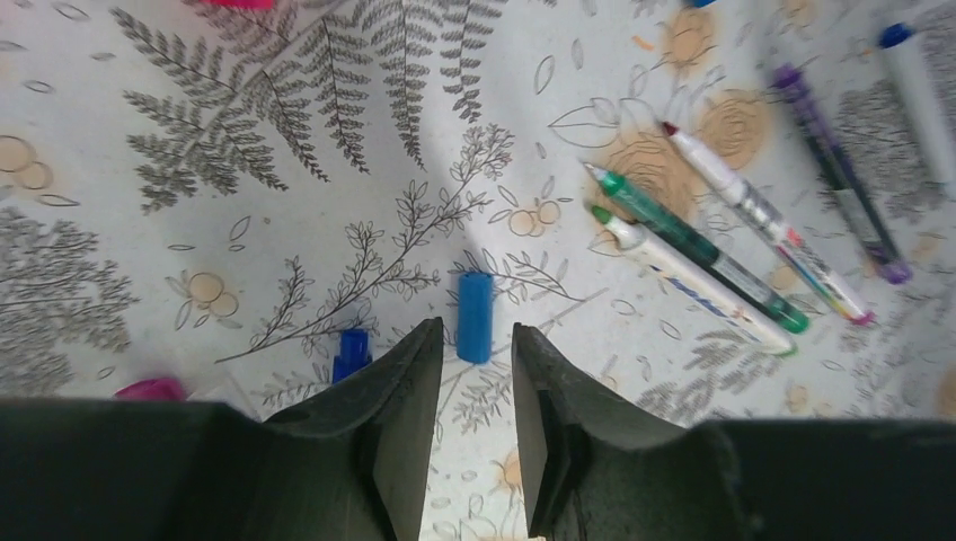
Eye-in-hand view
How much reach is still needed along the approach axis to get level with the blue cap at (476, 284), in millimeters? 22 mm.
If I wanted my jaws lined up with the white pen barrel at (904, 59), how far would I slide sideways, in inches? 6 in right.
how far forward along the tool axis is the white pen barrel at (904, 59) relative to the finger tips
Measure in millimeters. 98 mm.
